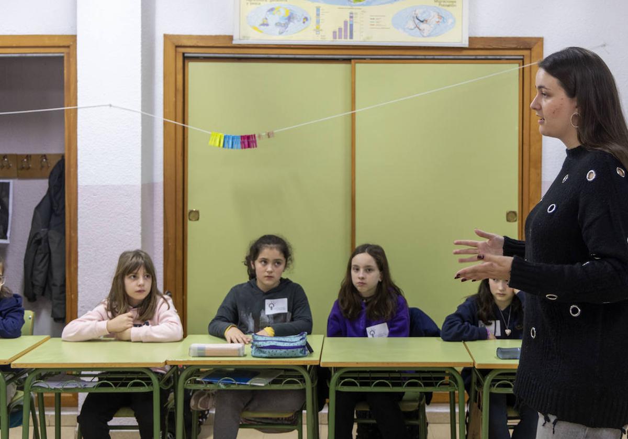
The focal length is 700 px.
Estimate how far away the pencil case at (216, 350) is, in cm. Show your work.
Opposite edges: (188, 350), (245, 349)
Physical span ≈ 22.5 cm
Apparent span = √((245 − 188)² + (350 − 349)²) = 57 px
Distance = focal length × physical span / apparent span = 700 × 22.5 / 57 = 276.3 cm
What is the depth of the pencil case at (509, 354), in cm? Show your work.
Opposite edges: (496, 353), (520, 353)
Physical span ≈ 9.7 cm
Apparent span = 520 − 496 = 24 px
Distance = focal length × physical span / apparent span = 700 × 9.7 / 24 = 282.9 cm
